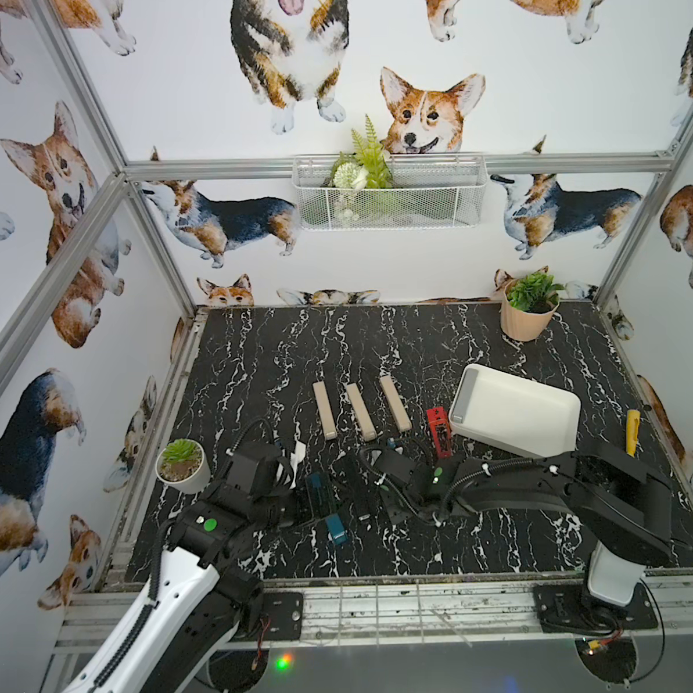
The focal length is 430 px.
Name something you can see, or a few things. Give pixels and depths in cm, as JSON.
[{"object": "beige plier", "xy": [327, 415], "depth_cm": 98.3}, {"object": "teal plier", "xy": [337, 532], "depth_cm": 82.4}, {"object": "black plier", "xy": [363, 504], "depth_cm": 88.0}, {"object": "small white potted succulent", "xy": [183, 465], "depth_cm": 84.8}]
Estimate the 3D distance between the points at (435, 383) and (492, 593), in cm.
45.9
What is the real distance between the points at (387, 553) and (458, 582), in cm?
13.9
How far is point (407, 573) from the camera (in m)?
0.800
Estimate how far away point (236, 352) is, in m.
1.142
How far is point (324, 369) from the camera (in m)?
1.100
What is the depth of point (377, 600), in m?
0.775
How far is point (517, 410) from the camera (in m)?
1.022
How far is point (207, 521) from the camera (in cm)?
53.9
